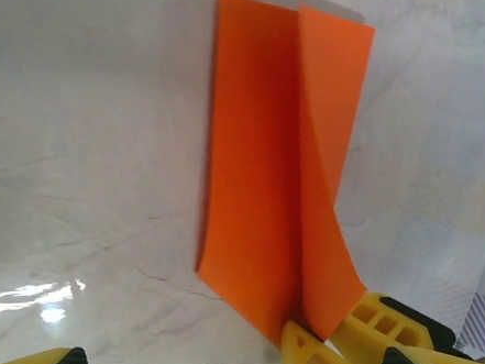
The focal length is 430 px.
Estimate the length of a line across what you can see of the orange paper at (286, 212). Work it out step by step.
Physical size ≈ 15.9 cm
Opposite edges: (276, 343), (302, 8)
Apparent size = √((302 − 276)² + (343 − 8)²) = 336 px
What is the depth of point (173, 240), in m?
0.15
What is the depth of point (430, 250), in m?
0.39
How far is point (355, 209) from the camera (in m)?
0.25
